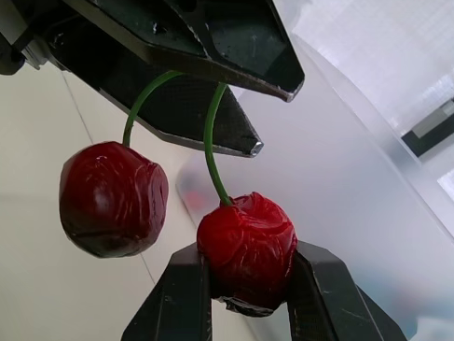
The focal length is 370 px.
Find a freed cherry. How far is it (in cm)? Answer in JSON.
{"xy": [114, 191], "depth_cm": 8.7}
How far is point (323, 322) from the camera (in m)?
0.063
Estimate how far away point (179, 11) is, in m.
0.063
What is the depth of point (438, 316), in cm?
29.3
